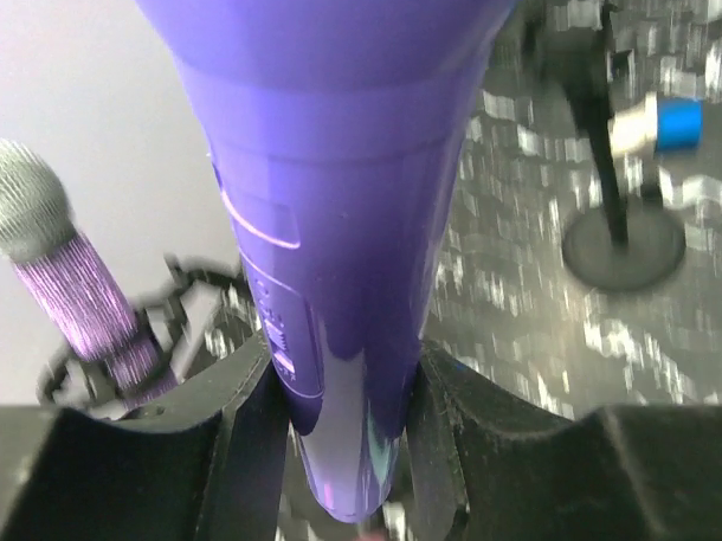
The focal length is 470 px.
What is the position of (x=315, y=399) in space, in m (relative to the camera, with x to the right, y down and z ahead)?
(-0.010, 0.029, 0.103)

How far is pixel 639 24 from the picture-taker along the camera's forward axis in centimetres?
54.1

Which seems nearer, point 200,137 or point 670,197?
point 670,197

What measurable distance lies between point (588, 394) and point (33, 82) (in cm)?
65.5

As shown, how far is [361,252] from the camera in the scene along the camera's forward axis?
0.068m

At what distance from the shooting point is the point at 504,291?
0.544 meters

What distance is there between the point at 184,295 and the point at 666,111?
0.495 metres

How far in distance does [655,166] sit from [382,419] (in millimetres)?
520

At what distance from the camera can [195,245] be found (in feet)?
2.273

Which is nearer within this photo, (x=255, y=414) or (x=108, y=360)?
(x=255, y=414)

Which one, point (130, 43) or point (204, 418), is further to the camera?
point (130, 43)

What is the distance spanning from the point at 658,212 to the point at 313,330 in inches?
20.51

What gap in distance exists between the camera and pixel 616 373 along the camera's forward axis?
472 millimetres

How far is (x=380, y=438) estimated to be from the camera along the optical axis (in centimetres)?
11.8

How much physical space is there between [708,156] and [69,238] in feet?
1.892

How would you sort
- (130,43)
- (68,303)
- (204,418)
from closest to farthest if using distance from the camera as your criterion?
1. (204,418)
2. (68,303)
3. (130,43)

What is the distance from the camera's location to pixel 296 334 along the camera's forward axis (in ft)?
0.279

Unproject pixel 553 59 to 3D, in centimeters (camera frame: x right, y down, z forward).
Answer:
(9.5, -10.4, 22.9)

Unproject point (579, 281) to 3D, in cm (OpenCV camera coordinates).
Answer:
(23.9, 1.2, 50.9)

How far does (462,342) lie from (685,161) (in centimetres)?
30.6

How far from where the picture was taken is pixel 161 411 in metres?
0.072

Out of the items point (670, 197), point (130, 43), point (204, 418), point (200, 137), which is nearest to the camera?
point (204, 418)

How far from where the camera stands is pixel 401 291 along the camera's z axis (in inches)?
3.10
